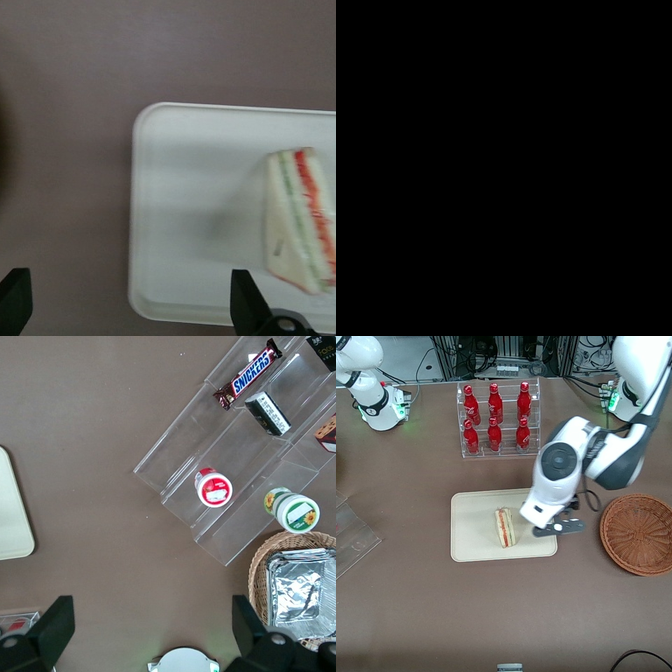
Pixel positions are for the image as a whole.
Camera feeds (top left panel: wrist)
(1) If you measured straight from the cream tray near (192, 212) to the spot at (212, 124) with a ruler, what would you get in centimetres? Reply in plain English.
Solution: They're about 10.4 centimeters apart.
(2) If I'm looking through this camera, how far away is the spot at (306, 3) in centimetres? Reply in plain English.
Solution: 34.2 centimeters.
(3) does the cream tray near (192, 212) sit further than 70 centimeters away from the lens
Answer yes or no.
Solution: no
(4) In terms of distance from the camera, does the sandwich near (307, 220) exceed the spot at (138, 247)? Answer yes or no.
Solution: no
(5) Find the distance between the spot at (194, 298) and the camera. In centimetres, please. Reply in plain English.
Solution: Maybe 42.4 centimeters.
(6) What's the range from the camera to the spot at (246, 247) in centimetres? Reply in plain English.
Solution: Roughly 40.5 centimeters from the viewpoint.
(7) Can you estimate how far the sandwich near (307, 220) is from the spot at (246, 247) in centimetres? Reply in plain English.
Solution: 10.3 centimeters or so.
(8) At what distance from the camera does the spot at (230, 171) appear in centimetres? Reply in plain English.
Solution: Looks like 38.5 centimeters.
